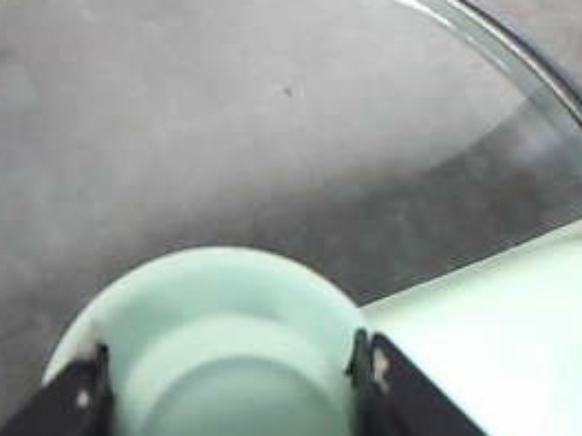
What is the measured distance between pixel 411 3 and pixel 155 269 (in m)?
0.069

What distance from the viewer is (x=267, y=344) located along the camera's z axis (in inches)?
4.27

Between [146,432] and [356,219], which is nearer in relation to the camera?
[146,432]

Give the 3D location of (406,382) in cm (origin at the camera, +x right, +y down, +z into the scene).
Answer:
(1.2, 1.7, 10.8)

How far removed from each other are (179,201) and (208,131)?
0.095ft

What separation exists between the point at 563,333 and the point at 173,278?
0.593ft

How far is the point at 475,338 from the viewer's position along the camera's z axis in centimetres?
28.9

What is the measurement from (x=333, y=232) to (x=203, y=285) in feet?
0.876

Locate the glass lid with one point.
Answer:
[177,111]

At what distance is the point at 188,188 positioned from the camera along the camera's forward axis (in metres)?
0.371

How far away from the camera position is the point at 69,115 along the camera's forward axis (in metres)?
0.362

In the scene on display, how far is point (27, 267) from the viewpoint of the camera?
35.6 centimetres

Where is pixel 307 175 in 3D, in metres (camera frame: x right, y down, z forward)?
(0.006, -0.016, 0.382)

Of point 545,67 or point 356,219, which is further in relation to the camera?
point 356,219

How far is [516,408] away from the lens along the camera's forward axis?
26.9cm

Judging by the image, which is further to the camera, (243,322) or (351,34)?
(351,34)

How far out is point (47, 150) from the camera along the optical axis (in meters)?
0.359

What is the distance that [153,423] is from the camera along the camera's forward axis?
10.5 cm
